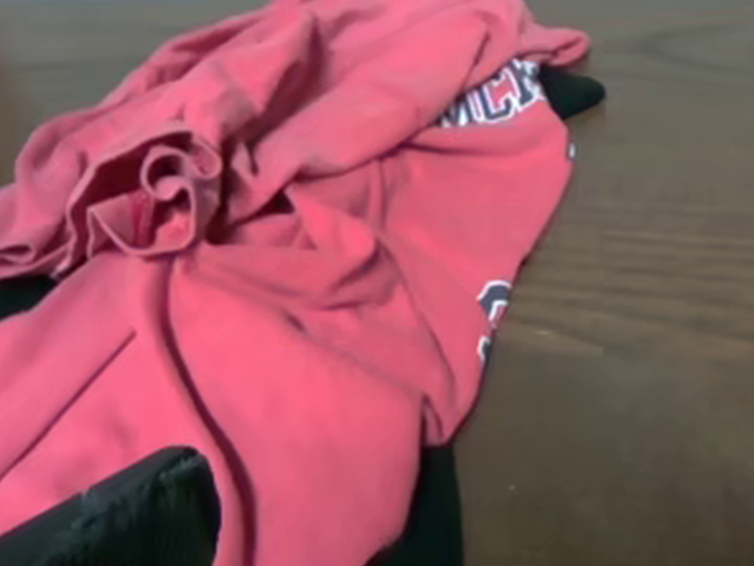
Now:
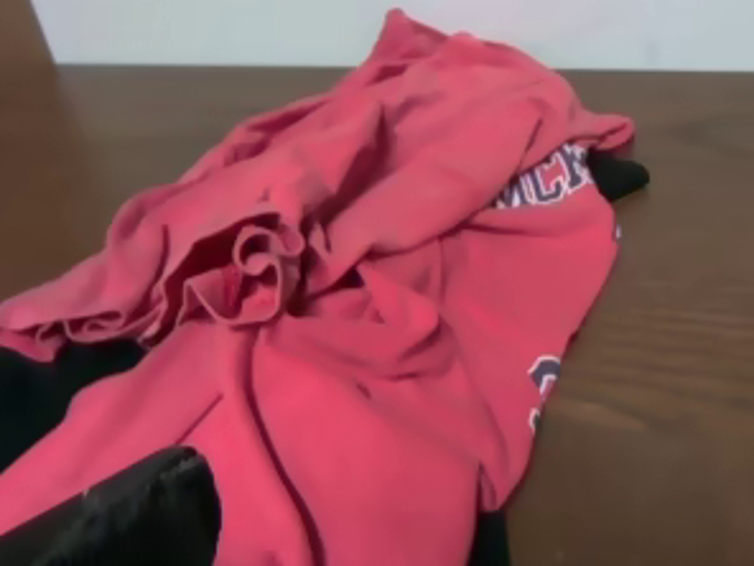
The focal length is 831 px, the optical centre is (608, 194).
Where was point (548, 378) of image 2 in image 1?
[499, 304]
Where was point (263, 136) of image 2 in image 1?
[191, 56]
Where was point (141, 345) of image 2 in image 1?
[54, 280]
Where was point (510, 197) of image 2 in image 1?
[456, 115]
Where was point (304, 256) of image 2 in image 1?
[224, 179]
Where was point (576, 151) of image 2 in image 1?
[527, 67]
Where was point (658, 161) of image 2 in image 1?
[615, 77]
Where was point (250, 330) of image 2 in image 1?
[165, 260]
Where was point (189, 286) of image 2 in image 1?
[92, 214]
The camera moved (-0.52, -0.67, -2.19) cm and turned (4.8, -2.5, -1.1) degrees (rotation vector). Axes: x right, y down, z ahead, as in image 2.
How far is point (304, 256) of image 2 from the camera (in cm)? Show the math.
Match in image 1: (224, 179)
Lens distortion: small
Without the rotation = (224, 179) rotated by (-4.8, 2.5, 1.1) degrees = (266, 241)
Disparity in x = 266 − 304 = -38 px
Pixels from centre = 266 − 608 = -342 px
Depth = (focal length × move right − pixels from centre × move ahead) ÷ disparity = (831 × (-0.52) − (-342) × (-2.19)) ÷ (-38) = (-432.12 − 748.98) ÷ (-38) = -1181.1 ÷ (-38) = 31.1 cm
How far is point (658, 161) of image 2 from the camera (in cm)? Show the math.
Match in image 1: (615, 77)
Lens distortion: small
Without the rotation = (615, 77) rotated by (-4.8, 2.5, 1.1) degrees = (653, 148)
Disparity in y = 148 − 161 = -13 px
Pixels from centre = 148 − 194 = -46 px
Depth = (focal length × move down − pixels from centre × move ahead) ÷ disparity = (831 × (-0.67) − (-46) × (-2.19)) ÷ (-13) = (-556.77 − 100.74) ÷ (-13) = -657.51 ÷ (-13) = 50.6 cm
